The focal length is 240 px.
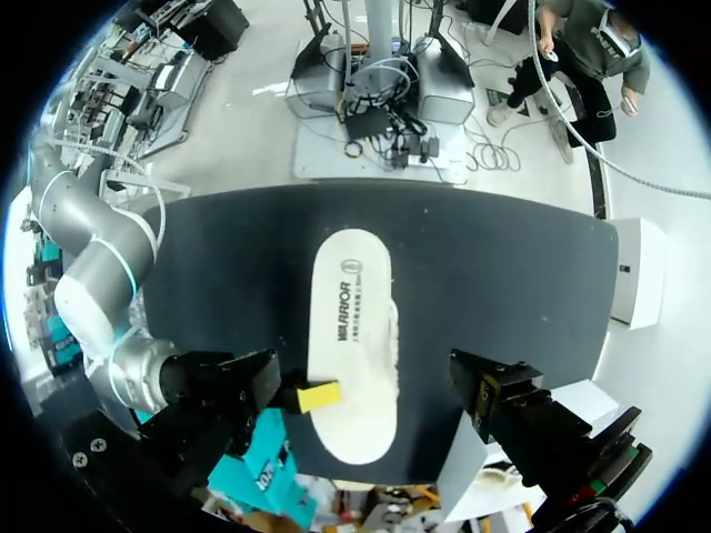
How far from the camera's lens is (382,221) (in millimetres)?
345

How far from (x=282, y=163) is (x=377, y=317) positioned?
3.719ft

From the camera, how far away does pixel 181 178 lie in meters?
1.133

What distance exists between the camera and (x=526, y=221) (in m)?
0.323

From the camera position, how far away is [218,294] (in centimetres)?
38.8

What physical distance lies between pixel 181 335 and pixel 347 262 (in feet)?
1.601

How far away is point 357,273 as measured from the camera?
196 millimetres

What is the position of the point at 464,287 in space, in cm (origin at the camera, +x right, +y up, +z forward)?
(16.1, -2.2, 34.6)

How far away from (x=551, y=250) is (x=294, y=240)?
451 mm

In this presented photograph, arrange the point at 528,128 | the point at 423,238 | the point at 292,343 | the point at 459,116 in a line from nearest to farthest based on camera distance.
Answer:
1. the point at 423,238
2. the point at 292,343
3. the point at 459,116
4. the point at 528,128

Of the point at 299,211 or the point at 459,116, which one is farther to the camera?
the point at 459,116

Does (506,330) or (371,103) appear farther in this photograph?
(371,103)

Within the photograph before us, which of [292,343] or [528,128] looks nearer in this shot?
[292,343]

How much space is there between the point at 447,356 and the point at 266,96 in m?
1.550

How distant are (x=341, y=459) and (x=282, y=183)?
3.798 ft

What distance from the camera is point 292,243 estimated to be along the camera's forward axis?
0.362m

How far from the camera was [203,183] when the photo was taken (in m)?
1.123

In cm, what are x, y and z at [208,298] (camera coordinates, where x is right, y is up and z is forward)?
(-30.5, -5.0, 39.2)

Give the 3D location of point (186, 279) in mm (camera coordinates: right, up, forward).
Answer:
(-372, -13, 394)

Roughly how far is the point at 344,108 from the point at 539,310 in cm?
102.4

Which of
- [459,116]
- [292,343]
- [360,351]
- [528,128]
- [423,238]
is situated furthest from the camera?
[528,128]

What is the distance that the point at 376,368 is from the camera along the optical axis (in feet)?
0.645

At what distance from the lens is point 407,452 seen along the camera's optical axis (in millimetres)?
398
